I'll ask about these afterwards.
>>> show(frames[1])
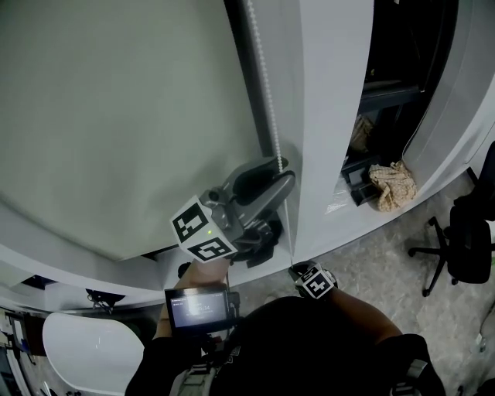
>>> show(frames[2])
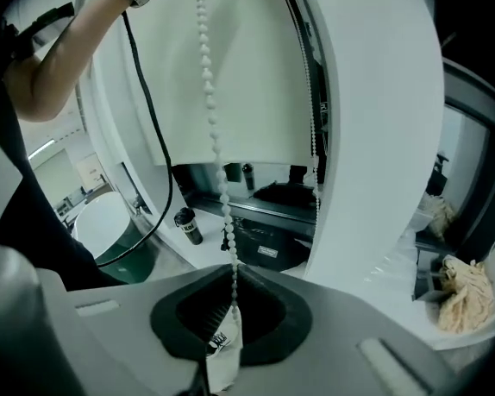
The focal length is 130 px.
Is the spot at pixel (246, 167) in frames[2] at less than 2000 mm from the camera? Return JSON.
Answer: {"result": true}
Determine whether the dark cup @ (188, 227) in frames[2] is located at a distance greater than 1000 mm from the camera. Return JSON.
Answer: {"result": false}
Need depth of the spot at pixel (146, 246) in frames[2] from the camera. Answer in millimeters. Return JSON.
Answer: {"result_mm": 869}
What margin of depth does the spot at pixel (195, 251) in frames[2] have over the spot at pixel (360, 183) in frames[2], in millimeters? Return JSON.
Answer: {"result_mm": 469}
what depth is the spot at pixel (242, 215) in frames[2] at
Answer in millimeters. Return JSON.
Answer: {"result_mm": 650}
